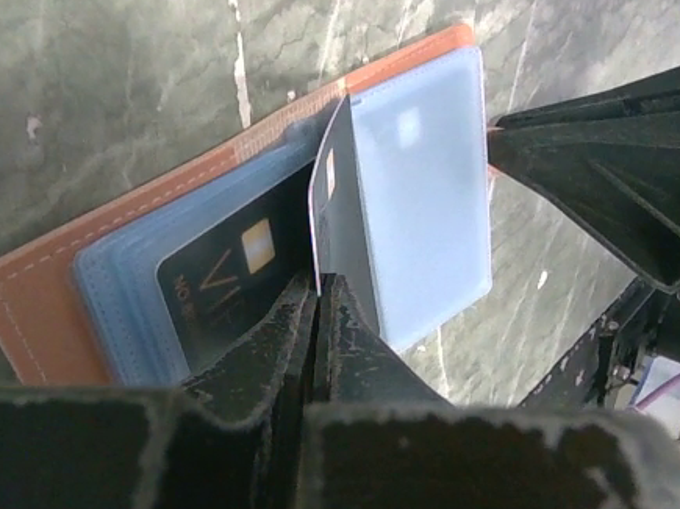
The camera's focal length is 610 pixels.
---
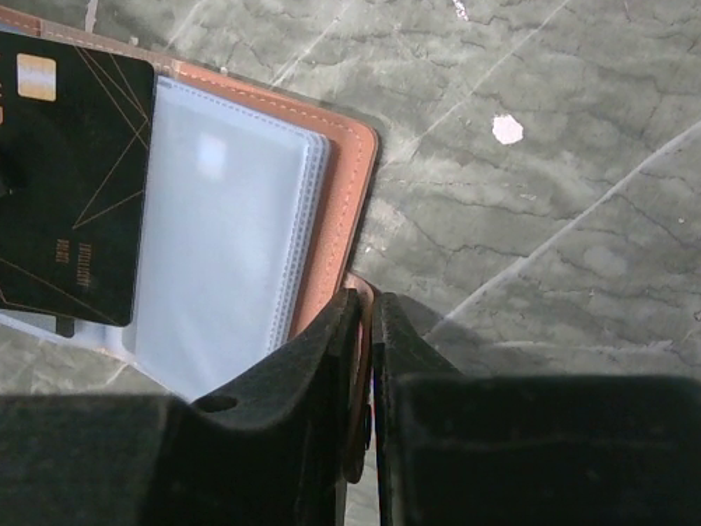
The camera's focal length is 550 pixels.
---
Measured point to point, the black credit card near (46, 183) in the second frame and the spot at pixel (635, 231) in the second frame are 0.155 metres apart.
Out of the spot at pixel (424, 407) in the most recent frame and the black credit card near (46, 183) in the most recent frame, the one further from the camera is the black credit card near (46, 183) in the most recent frame.
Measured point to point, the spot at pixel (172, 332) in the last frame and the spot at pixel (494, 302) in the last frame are 0.098 metres apart.
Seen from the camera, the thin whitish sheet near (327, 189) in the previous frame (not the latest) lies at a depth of 0.156 metres.
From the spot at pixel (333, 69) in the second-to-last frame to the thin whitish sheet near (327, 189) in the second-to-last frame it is 0.033 metres.
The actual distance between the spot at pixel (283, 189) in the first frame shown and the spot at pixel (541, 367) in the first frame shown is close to 0.250 metres.
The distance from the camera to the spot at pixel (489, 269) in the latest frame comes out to 0.140 metres.
